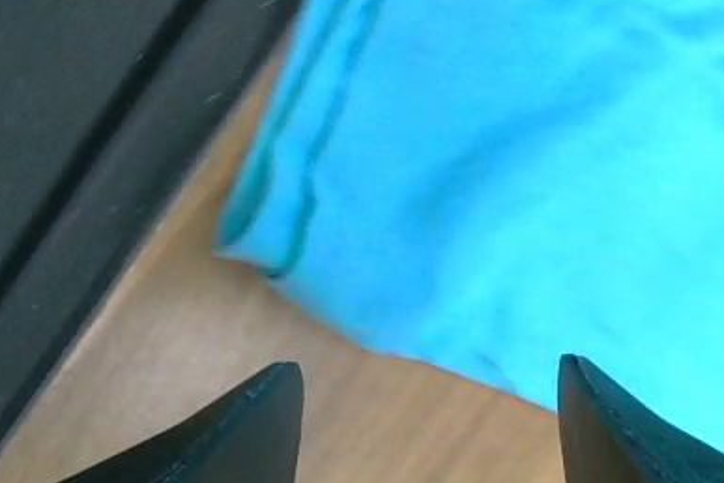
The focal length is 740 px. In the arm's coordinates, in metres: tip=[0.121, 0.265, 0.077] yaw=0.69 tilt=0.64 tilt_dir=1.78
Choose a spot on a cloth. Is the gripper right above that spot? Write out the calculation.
Cloth: pixel (672, 105)
Going straight down, the gripper lands at: (371, 295)
Gap right in the image ≈ 0.090 m
Gap up in the image ≈ 0.046 m
Image right, in the arm's axes = (cos(yaw), sin(yaw)) = (cos(0.69), sin(0.69)) = (0.771, 0.637)
Image up, in the arm's axes = (-sin(yaw), cos(yaw)) = (-0.637, 0.771)
Move = gap right × image right + gap up × image up = 0.090 × (0.771, 0.637) + 0.046 × (-0.637, 0.771) = (0.040, 0.093) m
Goal = tip + move = (0.121, 0.265) + (0.040, 0.093) = (0.161, 0.358) m
Length of the move = √(0.040² + 0.093²) = 0.101 m
Lined up (within 0.02 m)? 0.101 ≥ 0.02, so no
